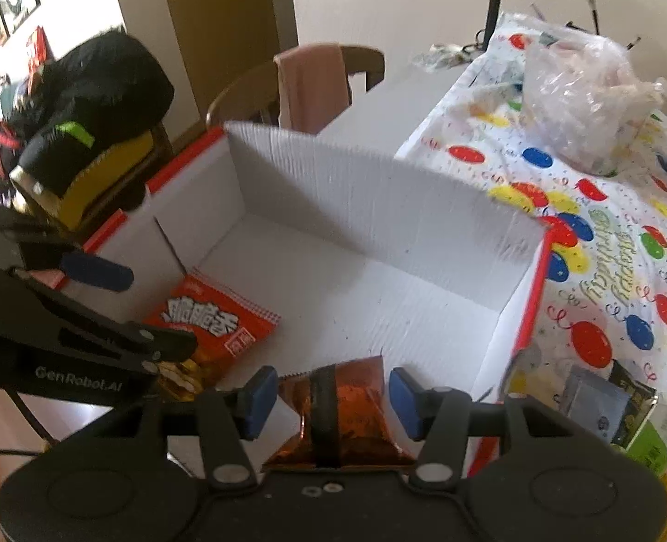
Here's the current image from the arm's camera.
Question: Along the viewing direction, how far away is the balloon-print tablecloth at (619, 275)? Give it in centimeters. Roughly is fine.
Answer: 27 centimeters

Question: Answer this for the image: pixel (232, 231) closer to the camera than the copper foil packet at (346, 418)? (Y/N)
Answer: N

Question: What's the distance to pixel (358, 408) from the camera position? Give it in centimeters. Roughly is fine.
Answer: 17 centimeters

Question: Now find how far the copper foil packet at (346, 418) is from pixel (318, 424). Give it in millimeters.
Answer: 15 millimeters

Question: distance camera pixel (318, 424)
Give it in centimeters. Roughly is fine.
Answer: 16 centimeters

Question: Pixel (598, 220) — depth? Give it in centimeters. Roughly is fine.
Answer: 32 centimeters

